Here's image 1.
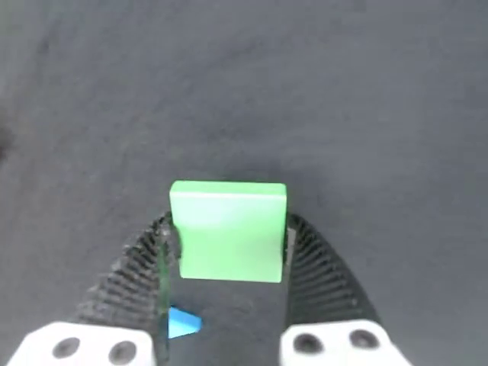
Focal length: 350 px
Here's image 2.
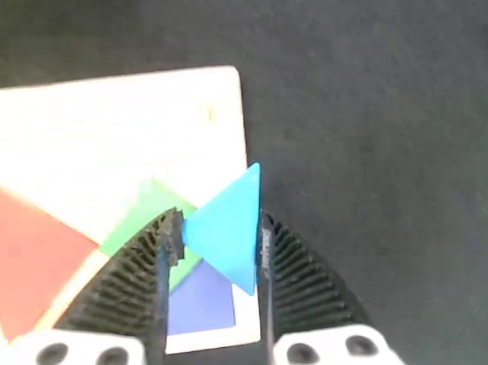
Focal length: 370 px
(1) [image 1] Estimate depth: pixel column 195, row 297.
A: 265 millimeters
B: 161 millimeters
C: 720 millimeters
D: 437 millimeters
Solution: B
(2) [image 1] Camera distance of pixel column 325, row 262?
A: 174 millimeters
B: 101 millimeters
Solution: B
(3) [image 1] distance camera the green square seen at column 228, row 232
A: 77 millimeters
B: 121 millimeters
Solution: B
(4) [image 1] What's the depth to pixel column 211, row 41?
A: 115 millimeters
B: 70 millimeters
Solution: A
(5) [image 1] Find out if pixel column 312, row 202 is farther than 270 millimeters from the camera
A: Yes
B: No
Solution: B
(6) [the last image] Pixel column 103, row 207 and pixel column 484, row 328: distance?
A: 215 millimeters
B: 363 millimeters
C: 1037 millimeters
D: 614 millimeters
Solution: A
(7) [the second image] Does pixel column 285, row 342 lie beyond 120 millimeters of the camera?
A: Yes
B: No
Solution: B
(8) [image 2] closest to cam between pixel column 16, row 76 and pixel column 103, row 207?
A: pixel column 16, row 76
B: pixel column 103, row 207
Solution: A
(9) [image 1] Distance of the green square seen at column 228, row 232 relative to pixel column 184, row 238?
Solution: 16 millimeters
